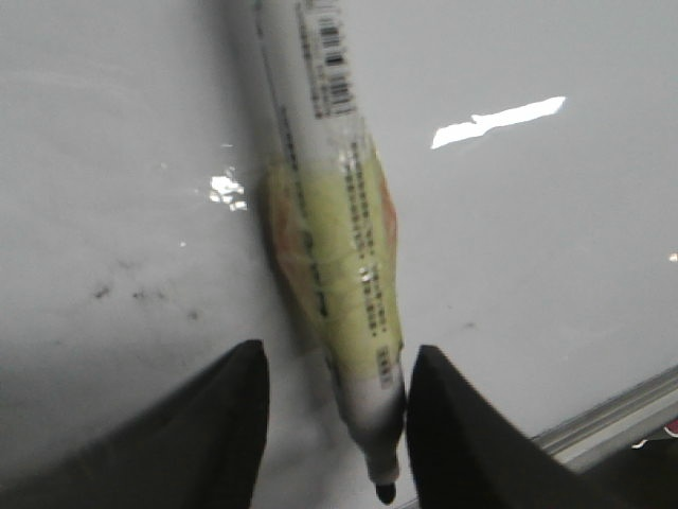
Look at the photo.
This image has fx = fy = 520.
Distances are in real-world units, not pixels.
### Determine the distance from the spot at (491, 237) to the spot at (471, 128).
3.2 centimeters.

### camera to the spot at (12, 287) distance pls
10.3 centimeters.

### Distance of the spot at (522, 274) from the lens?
15.7 centimeters.

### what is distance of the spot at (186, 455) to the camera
7.0 centimeters.

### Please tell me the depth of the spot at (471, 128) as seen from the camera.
13.9 centimeters.

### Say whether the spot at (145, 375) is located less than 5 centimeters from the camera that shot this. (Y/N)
N.

